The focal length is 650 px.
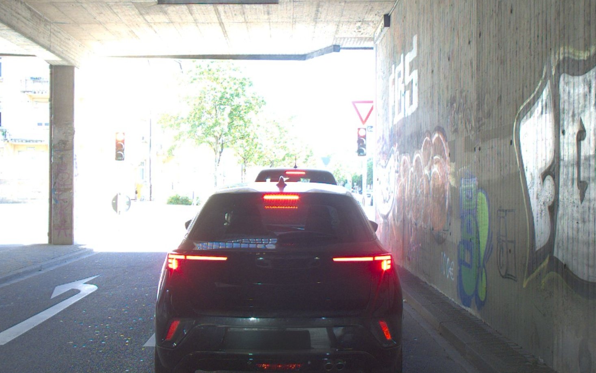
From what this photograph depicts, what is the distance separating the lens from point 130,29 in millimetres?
14544

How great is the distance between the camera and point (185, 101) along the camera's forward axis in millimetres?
59889

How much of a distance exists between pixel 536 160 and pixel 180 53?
12.7 metres

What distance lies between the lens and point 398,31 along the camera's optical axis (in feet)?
41.9

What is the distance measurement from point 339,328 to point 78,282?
7.08 meters

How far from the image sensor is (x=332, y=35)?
15.4 meters

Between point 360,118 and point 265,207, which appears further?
point 360,118

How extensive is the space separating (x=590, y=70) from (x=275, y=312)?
9.27 feet

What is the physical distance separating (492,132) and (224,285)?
390cm

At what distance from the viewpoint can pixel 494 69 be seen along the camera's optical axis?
693cm

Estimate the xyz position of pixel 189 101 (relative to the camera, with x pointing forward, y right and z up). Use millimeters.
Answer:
(59974, -9922, 7408)

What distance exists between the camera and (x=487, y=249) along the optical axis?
23.5 ft

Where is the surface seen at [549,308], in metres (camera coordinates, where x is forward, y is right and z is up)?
(5.47, 2.12, -0.98)

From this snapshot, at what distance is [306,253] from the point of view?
4.25m

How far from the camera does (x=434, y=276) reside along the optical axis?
9695 millimetres

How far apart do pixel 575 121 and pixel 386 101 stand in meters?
9.44

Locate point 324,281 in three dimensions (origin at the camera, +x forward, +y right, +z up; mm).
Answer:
(4380, 175, -604)

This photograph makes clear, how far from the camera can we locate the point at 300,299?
4432mm

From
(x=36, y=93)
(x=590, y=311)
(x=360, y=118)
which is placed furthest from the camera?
(x=36, y=93)

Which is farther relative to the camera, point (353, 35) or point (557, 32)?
point (353, 35)

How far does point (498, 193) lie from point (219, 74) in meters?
49.4

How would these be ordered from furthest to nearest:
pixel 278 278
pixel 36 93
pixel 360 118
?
pixel 36 93, pixel 360 118, pixel 278 278

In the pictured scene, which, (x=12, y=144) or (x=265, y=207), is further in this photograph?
(x=12, y=144)
